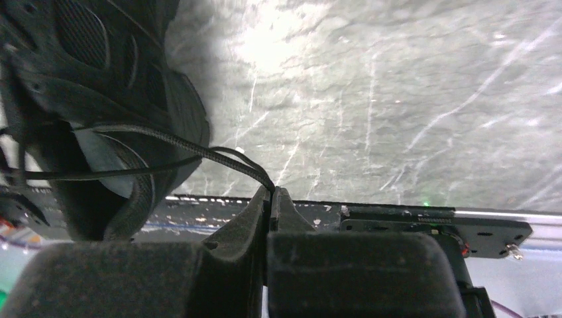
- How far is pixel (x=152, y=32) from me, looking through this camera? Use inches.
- ~5.9 inches
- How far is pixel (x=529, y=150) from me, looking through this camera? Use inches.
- ~9.3 inches
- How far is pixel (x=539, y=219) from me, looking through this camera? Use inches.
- ~11.8 inches
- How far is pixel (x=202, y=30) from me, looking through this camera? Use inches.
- ~7.7 inches
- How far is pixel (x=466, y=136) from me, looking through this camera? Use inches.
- ~9.2 inches
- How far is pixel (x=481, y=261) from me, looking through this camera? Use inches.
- ~14.4 inches
